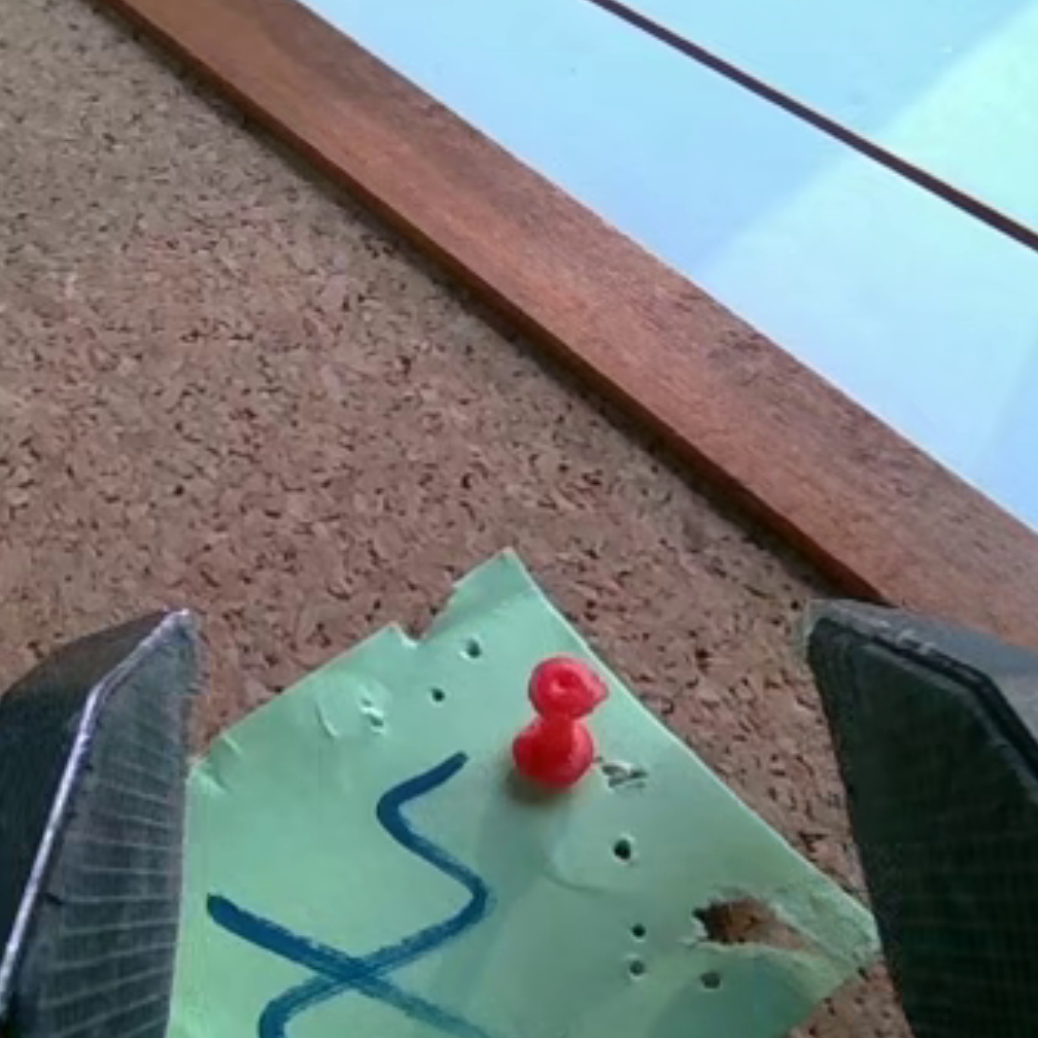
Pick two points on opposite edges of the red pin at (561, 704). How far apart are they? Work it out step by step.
Actual size ≈ 1.3 cm
Opposite edges: (547, 795), (570, 655)
Size in the image = √((570 − 547)² + (795 − 655)²) = 142 px
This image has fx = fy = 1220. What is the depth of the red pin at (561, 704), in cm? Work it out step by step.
Depth = focal length × actual size ÷ size in the image = 1220 × 1.3 ÷ 142 = 11.2 cm
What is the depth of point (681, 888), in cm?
10.6
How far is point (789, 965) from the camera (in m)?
0.102
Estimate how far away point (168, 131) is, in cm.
15.9
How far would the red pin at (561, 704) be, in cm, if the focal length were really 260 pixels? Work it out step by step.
Depth = focal length × actual size ÷ size in the image = 260 × 1.3 ÷ 142 = 2.4 cm
